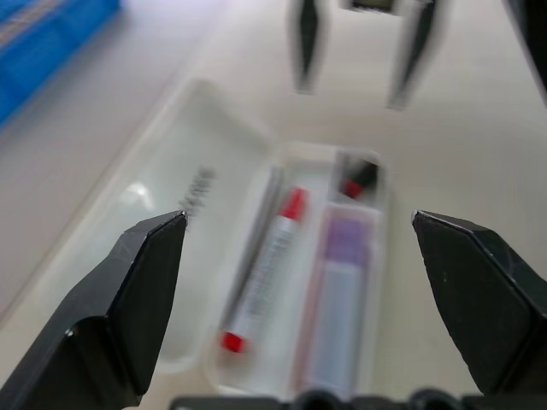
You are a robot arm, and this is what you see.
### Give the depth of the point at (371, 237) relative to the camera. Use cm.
23.0 cm, roughly.

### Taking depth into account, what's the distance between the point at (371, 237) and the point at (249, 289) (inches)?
Approximately 3.5 in.

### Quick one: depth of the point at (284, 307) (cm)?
That's 20.6 cm.

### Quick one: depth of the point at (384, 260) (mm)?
About 219 mm.

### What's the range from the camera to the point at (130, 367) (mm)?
About 67 mm from the camera.

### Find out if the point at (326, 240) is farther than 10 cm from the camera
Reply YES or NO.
YES.

